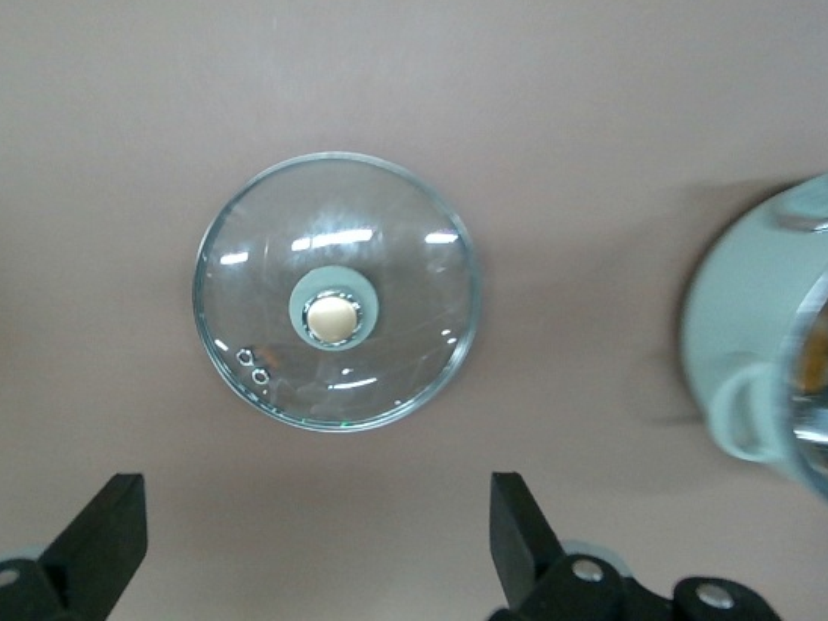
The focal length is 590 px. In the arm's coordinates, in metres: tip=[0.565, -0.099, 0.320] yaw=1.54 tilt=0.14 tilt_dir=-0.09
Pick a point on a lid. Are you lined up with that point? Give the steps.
Lid: pixel (337, 274)
Spot straight below the gripper: (347, 251)
Error right in the image ~ -0.009 m
Error up in the image ~ -0.015 m
Image right, in the arm's axes = (cos(yaw), sin(yaw)) = (cos(1.54), sin(1.54)) = (0.031, 1.000)
Image up, in the arm's axes = (-sin(yaw), cos(yaw)) = (-1.000, 0.031)
Move = error right * image right + error up * image up = -0.009 * (0.031, 1.000) + (-0.015) * (-1.000, 0.031) = (0.015, -0.009) m
Goal = tip + move = (0.565, -0.099) + (0.015, -0.009) = (0.580, -0.108) m
Length of the move = sqrt(0.015**2 + (-0.009)**2) = 0.017 m
Lined up (within 0.02 m)? 0.017 < 0.02, so yes
